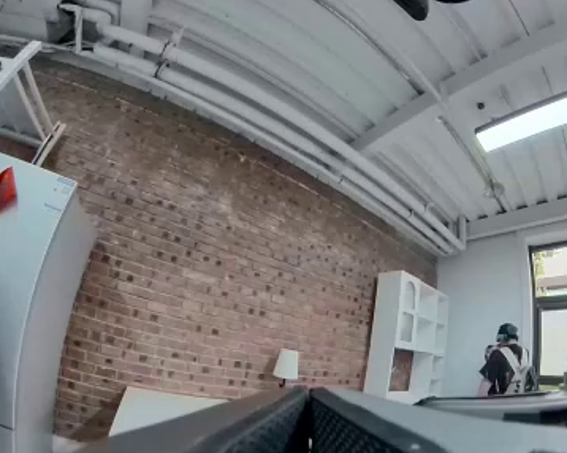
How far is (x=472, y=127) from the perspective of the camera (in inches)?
62.84

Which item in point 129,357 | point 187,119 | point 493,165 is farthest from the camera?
point 493,165

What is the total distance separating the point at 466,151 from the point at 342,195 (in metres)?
1.234

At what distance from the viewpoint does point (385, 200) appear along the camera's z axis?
2.108 meters

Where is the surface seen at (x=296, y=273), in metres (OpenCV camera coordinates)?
(0.097, 0.344, 1.738)

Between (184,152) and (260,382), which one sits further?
(184,152)

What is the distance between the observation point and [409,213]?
2.210 m

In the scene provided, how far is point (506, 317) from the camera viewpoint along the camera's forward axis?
6.016 ft

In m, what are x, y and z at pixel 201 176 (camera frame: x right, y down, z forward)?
(-0.543, -0.341, 1.596)

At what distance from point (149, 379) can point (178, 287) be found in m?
0.547

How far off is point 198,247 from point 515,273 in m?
3.215

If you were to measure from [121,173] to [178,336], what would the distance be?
1.026 m

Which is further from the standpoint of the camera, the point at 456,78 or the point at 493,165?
the point at 493,165

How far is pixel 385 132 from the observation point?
174.6 cm

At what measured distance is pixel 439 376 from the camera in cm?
186.8

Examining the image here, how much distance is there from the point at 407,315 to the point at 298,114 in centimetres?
181.3

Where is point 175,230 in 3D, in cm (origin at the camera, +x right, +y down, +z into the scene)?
(-65.4, 1.0, 140.7)

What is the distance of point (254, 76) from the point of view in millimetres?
1730

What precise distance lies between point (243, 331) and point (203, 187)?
0.974 metres

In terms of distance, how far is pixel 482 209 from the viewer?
2.401m

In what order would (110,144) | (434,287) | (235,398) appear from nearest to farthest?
1. (235,398)
2. (110,144)
3. (434,287)

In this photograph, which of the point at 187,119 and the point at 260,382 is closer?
the point at 260,382

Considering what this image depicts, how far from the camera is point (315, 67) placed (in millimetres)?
1617
